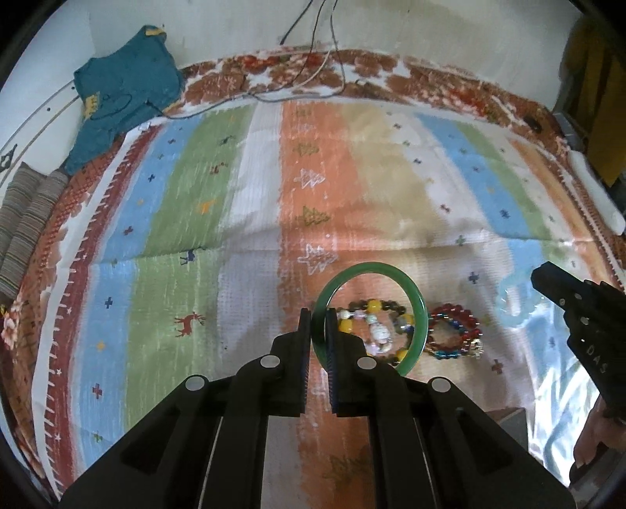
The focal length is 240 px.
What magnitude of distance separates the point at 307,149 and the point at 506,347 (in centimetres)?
39.6

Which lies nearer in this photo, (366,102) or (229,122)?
(229,122)

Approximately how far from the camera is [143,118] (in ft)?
1.409

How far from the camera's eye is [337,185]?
0.319 meters

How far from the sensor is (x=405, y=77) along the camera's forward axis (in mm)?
559

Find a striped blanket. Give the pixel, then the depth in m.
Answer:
(219, 196), 0.299 m

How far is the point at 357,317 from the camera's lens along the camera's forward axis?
224 mm

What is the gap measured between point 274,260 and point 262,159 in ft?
0.593

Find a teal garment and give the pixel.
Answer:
(125, 90)

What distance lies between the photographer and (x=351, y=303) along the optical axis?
23.4 centimetres

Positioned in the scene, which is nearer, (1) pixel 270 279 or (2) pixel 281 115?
(1) pixel 270 279

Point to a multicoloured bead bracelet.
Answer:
(375, 333)

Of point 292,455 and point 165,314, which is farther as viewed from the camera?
point 165,314

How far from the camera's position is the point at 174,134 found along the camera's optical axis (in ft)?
1.291

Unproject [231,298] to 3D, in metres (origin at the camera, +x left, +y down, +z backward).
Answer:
(0.085, 0.040, -0.226)

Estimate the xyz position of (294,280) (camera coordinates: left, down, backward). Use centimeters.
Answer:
(2.3, 2.3, -24.2)

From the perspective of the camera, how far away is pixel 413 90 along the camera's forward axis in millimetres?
543

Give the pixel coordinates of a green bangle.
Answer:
(410, 298)

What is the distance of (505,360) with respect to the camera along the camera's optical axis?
0.195 m

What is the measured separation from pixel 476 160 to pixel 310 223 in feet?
1.286

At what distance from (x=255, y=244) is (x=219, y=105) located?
1.402ft

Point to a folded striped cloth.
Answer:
(27, 219)
